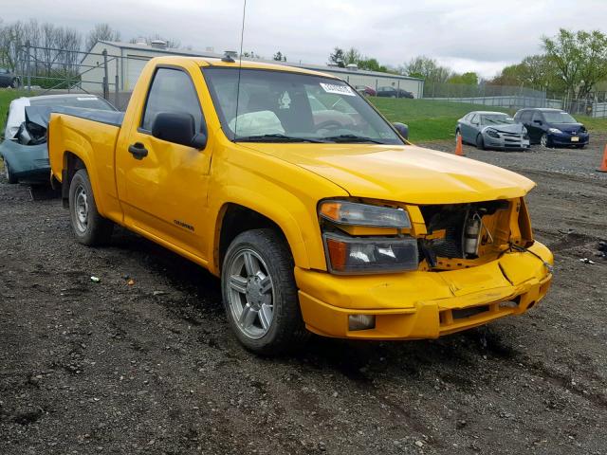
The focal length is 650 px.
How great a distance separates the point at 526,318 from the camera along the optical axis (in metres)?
4.94

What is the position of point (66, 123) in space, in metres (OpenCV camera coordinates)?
(-2.45, -1.07, 6.68)

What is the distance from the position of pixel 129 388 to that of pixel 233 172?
4.79ft

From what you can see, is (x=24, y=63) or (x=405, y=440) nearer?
(x=405, y=440)

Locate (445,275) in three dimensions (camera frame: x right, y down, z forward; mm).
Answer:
(810, 274, 3686)

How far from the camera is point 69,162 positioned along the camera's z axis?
686 cm

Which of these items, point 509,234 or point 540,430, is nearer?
point 540,430

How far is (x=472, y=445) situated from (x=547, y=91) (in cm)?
7334

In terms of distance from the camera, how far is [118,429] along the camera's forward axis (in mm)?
3123

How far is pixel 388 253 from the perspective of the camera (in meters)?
3.48

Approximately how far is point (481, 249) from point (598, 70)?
2831 inches

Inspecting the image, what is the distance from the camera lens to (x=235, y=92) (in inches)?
188

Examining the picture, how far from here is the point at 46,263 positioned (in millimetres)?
5992

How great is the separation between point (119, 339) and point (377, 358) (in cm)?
168

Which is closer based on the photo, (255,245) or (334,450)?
(334,450)

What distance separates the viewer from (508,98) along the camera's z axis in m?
57.8

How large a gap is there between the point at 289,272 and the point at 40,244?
4031 millimetres

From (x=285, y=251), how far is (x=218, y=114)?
1.26m

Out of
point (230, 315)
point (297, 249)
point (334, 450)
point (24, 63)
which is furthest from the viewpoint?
point (24, 63)

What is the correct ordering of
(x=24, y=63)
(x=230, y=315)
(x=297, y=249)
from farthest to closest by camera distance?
(x=24, y=63), (x=230, y=315), (x=297, y=249)

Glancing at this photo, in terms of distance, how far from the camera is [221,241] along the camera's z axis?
4422mm

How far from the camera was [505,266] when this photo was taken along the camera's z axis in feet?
13.1

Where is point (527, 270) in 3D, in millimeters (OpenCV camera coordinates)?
(1408, 271, 4051)
